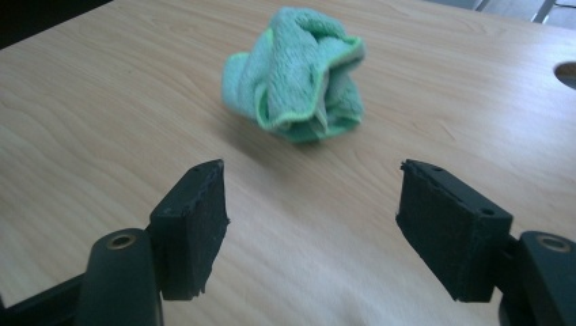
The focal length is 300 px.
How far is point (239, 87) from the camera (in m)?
0.205
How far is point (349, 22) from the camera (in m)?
0.340
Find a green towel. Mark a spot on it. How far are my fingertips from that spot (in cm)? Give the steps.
Where the fingertips would meet: at (310, 179), depth ≈ 11.2 cm
Green towel: at (288, 87), depth ≈ 17.9 cm
Forward = object depth - fingertip depth = 17.9 - 11.2 = 6.7 cm
Right of the fingertips ≈ -0.8 cm
Down from the fingertips ≈ -5.2 cm
Total distance = √(forward² + right² + down²) = √(6.7² + (-0.8)² + (-5.2)²) = 8.5 cm
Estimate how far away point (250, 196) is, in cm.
19.7
